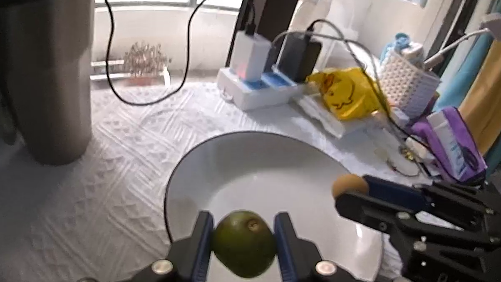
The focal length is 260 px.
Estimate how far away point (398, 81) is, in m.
0.378
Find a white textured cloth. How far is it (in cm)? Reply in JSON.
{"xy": [35, 203], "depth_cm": 15.5}
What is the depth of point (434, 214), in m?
0.147
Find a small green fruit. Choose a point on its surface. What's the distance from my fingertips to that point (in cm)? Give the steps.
Where the fingertips would meet: pixel (241, 222), depth: about 13.1 cm
Small green fruit: pixel (243, 244), depth: about 10.2 cm
Forward = object depth - fingertip depth = 10.2 - 13.1 = -2.9 cm
Right of the fingertips: about 0.1 cm
Down from the fingertips: about 0.2 cm
Total distance = sqrt(forward^2 + right^2 + down^2) = sqrt((-2.9)^2 + 0.1^2 + 0.2^2) = 2.9 cm
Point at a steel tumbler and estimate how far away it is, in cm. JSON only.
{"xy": [43, 63], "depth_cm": 12.5}
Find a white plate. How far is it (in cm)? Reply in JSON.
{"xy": [264, 158], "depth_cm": 24.5}
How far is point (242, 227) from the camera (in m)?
0.106
